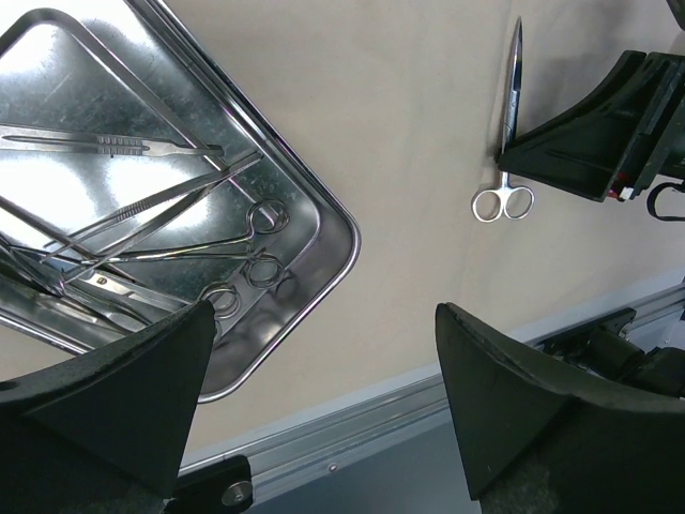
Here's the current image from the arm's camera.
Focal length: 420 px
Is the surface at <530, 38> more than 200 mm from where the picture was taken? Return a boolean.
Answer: true
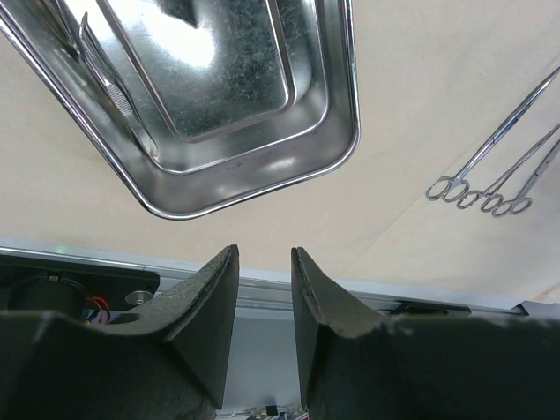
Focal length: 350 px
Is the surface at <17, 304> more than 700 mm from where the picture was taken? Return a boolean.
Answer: false
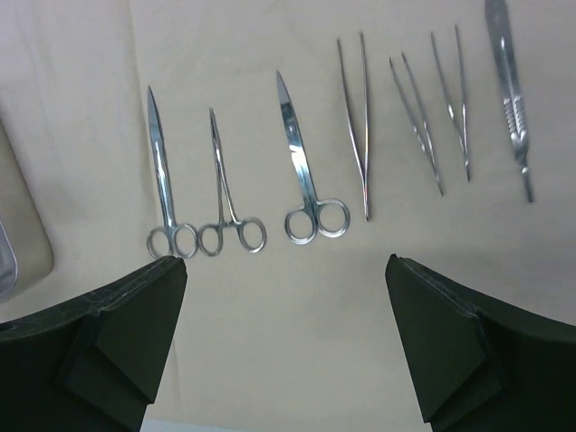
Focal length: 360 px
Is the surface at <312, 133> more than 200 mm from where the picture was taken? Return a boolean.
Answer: true
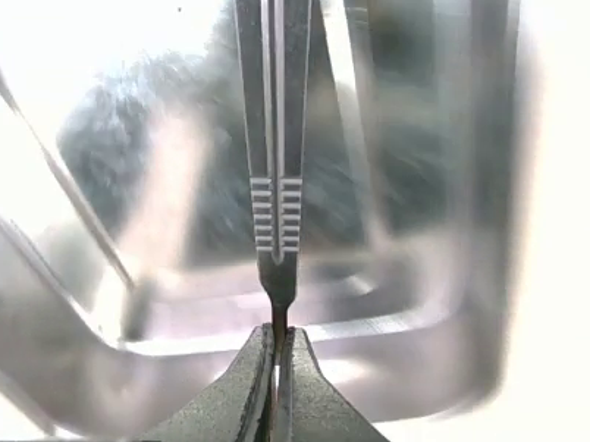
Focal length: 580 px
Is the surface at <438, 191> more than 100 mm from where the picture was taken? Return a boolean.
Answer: true
